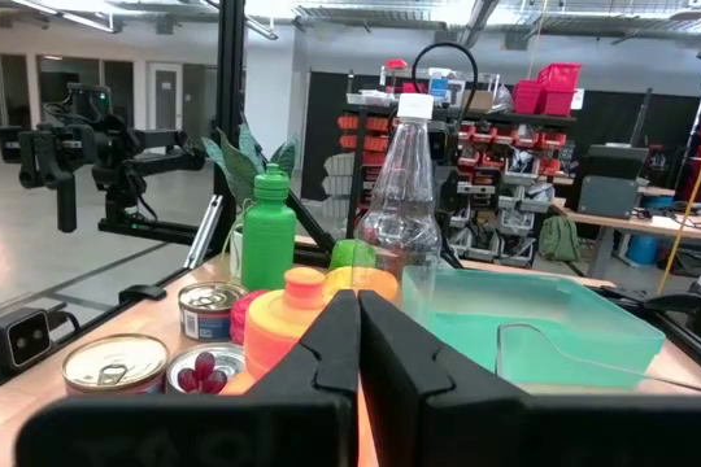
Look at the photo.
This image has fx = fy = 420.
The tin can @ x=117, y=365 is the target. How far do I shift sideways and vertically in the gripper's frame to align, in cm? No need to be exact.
It's 18 cm left and 17 cm down.
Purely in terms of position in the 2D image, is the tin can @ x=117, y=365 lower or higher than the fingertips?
The tin can @ x=117, y=365 is lower in the 2D image.
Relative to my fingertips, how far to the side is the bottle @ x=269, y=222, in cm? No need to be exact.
7 cm left.
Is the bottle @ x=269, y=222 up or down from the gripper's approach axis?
Shift down.
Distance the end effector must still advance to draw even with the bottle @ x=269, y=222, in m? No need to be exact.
It's 0.42 m.
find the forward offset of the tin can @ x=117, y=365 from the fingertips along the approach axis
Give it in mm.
About 203 mm along the axis.
